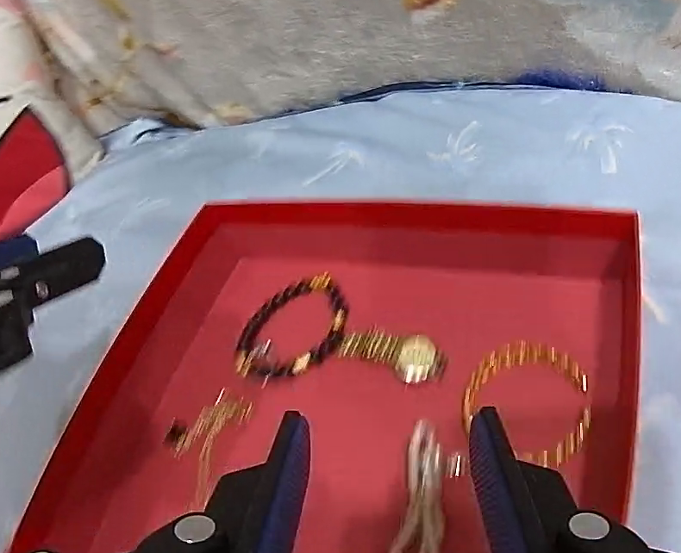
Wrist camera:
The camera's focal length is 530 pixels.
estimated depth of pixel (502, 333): 10 inches
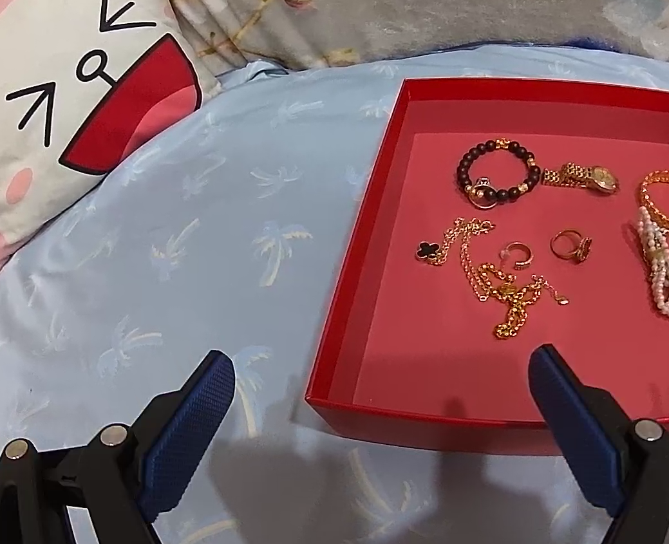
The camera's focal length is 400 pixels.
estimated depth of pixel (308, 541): 5 inches
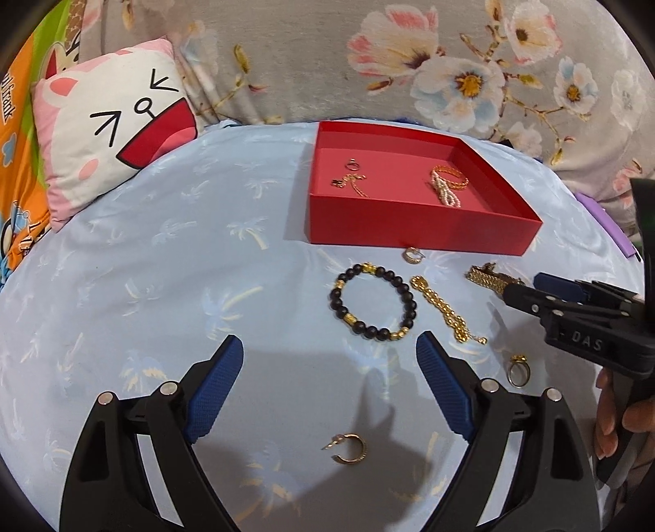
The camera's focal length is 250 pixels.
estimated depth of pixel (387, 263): 8 inches
